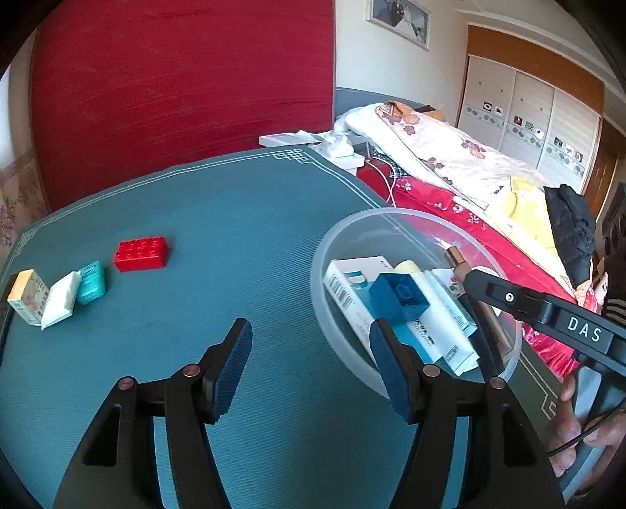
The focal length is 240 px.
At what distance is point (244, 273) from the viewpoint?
0.237 m

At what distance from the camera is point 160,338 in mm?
172

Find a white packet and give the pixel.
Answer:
(61, 300)

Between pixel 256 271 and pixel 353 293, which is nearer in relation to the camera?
pixel 353 293

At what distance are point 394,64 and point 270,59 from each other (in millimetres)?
1504

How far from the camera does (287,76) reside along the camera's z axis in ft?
3.423

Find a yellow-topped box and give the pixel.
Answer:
(28, 296)

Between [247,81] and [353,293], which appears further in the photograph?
[247,81]

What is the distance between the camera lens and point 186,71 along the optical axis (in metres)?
0.719

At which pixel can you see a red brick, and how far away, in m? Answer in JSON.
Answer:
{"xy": [142, 253], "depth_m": 0.214}

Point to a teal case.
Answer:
(92,283)

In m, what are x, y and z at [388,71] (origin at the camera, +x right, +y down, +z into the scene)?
(0.756, -1.796, 1.636)

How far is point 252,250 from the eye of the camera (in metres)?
0.261

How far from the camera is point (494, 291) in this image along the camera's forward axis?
118 mm

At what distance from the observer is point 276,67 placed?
97.0cm

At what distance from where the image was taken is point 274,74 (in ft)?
3.252

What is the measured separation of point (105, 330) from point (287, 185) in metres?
0.330

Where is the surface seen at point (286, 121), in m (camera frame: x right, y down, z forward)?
(-0.122, -0.801, 1.195)

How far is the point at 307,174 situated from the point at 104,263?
14.09 inches

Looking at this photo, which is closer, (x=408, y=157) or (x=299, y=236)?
(x=299, y=236)

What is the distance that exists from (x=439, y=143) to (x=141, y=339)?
1.574m
